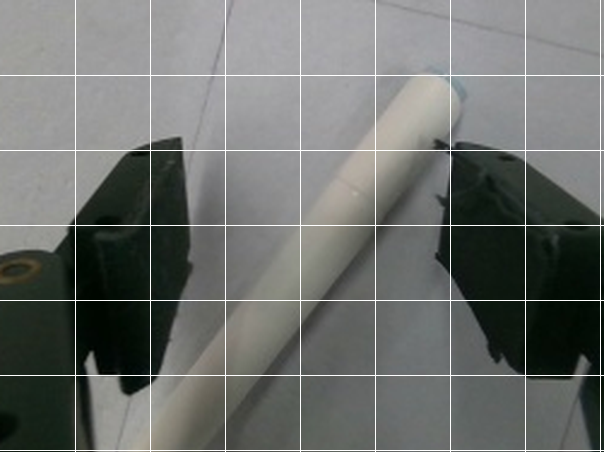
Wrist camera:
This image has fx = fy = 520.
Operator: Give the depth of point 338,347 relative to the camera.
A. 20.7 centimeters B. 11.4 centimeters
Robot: B.
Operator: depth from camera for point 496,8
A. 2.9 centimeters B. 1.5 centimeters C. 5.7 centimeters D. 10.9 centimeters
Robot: D.
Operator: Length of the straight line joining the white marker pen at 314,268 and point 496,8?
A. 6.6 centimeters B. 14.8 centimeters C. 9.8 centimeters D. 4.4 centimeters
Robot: A.
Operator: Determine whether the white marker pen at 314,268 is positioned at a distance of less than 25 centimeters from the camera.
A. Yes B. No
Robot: A.
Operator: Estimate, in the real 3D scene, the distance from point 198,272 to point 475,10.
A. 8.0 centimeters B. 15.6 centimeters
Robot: A.
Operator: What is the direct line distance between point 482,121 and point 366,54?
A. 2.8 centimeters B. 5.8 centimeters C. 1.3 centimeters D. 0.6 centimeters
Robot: A.
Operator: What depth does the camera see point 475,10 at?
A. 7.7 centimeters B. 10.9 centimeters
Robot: B.
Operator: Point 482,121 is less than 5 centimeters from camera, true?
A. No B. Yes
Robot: A.
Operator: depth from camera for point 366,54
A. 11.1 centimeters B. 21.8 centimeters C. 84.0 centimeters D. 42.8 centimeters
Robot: A.
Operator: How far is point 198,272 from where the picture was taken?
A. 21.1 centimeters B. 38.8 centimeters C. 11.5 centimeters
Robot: C.
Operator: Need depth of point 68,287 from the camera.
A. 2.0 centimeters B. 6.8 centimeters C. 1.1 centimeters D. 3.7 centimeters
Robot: B.
